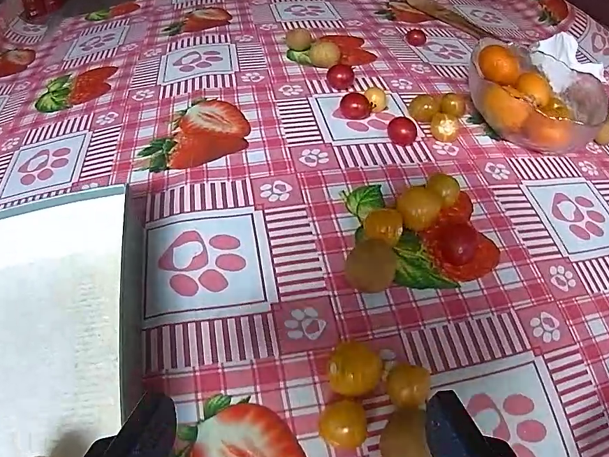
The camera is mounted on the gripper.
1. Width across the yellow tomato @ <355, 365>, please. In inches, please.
0.9 inches
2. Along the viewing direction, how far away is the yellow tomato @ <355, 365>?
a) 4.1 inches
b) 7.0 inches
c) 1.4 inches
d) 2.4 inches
b)
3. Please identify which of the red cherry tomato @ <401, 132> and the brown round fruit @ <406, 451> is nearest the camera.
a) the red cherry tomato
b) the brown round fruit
b)
